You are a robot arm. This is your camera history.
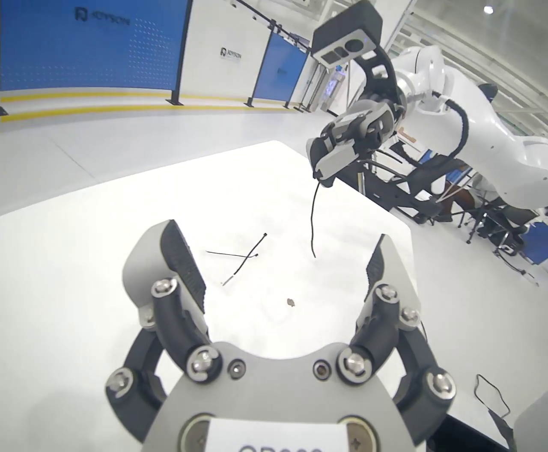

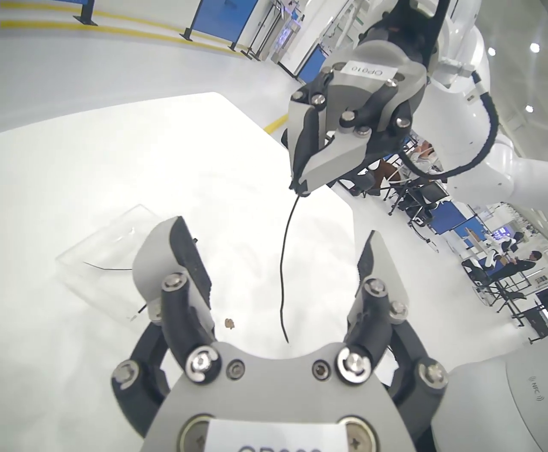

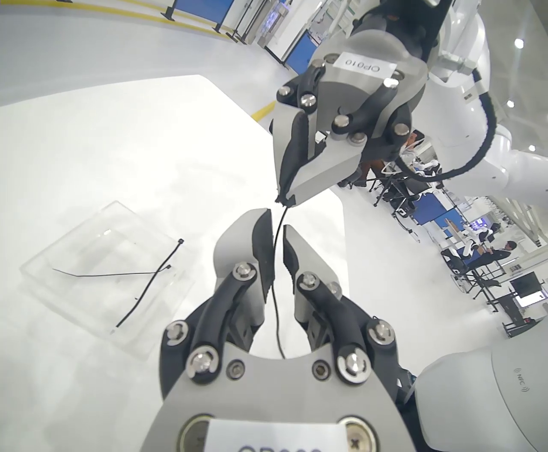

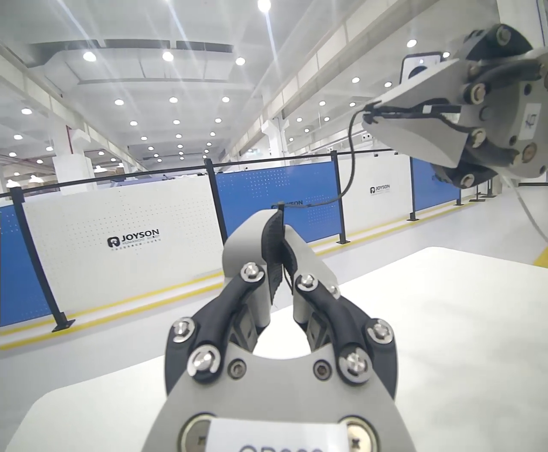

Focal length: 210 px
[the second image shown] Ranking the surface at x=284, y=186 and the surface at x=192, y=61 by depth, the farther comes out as the surface at x=192, y=61.
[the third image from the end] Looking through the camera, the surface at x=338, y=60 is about fourteen centimetres away.
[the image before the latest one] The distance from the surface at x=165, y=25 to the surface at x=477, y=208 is six hundred two centimetres.
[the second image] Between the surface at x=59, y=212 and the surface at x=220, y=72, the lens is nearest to the surface at x=59, y=212.
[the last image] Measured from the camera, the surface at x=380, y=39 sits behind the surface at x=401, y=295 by three hundred sixty centimetres.
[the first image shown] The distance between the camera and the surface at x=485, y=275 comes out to two hundred twenty-seven centimetres.
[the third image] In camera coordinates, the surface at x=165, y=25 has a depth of two hundred fifteen centimetres.
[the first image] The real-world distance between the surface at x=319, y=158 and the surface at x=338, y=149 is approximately two centimetres.
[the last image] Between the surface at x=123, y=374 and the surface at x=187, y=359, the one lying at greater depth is the surface at x=123, y=374.
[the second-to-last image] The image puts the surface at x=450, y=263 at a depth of four hundred thirteen centimetres.
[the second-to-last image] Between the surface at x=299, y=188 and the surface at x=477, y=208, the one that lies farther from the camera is the surface at x=477, y=208.
